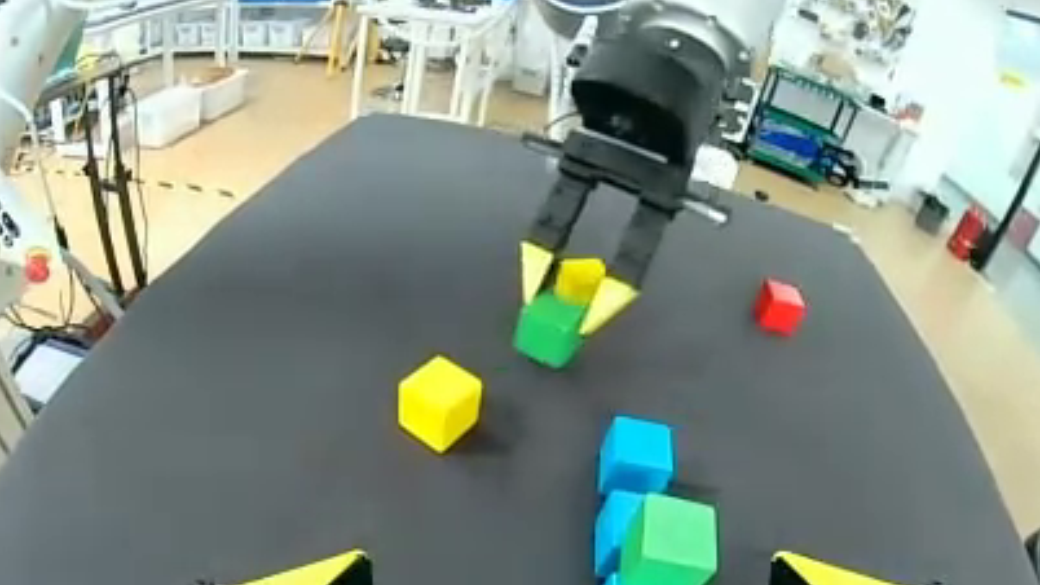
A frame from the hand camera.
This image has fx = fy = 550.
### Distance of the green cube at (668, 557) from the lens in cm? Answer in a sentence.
Relative to the camera, the green cube at (668, 557) sits at a depth of 18.6cm.

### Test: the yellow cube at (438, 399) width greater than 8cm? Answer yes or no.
No

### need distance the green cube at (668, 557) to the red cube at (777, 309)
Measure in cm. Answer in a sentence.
Taking depth into account, the green cube at (668, 557) and the red cube at (777, 309) are 29.6cm apart.

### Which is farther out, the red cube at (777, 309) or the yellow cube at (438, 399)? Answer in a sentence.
Of the two, the red cube at (777, 309) and the yellow cube at (438, 399), the farther is the red cube.

